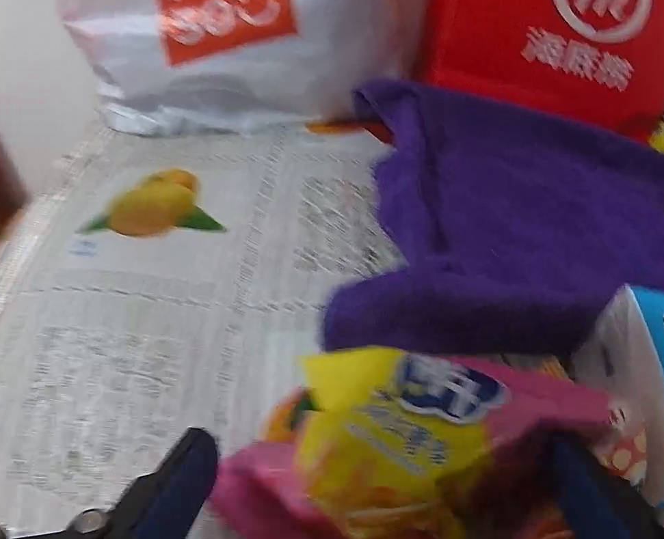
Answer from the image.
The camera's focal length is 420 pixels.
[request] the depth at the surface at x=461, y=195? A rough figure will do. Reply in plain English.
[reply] The distance from the camera to the surface at x=461, y=195 is 10 inches.
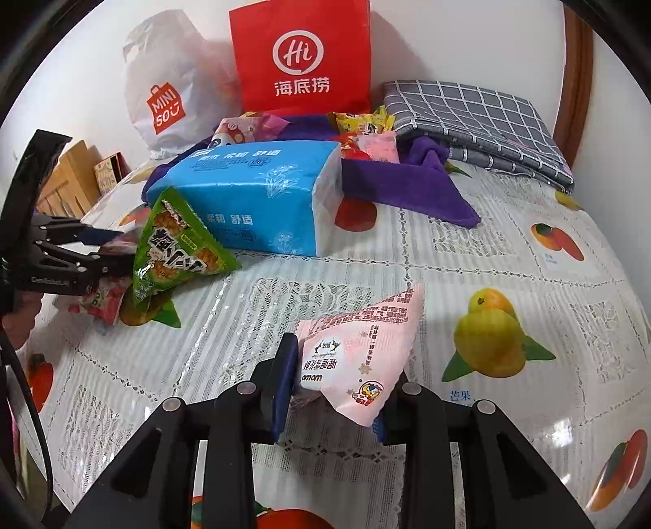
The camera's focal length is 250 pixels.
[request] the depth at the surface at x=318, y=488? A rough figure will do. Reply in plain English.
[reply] The distance from the camera to the surface at x=318, y=488 is 3 inches.
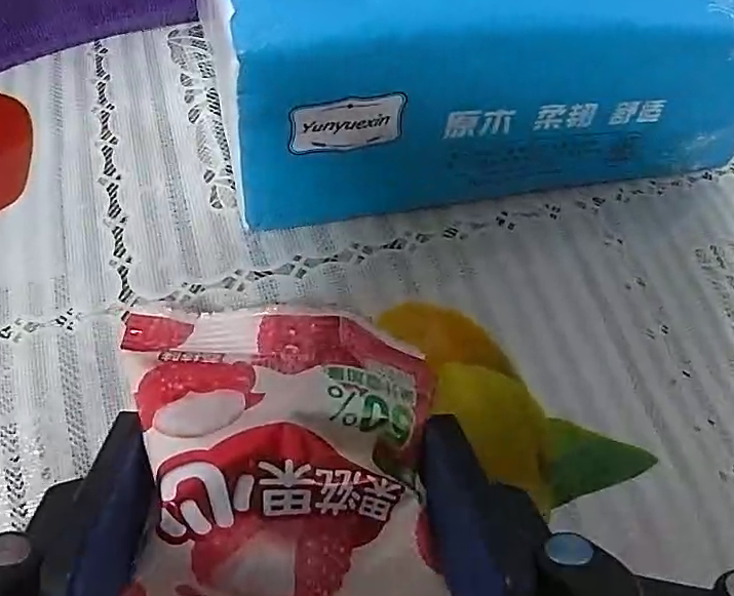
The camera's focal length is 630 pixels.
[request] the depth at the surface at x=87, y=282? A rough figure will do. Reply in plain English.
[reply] The distance from the camera to the surface at x=87, y=282 is 5 inches.
